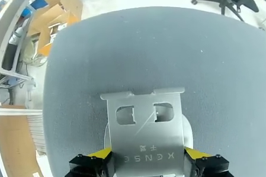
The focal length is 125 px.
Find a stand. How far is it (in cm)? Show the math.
Pixel: (144, 126)
Opposite edges: (110, 142), (184, 136)
Apparent size = √((184 - 110)² + (142 - 136)²) = 74 px
True size ≈ 6.4 cm
Depth = focal length · true size / apparent size = 125 · 6.4 / 74 = 10.8 cm
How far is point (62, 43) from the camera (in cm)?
15.7
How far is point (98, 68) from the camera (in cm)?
15.3
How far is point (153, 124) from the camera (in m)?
0.102
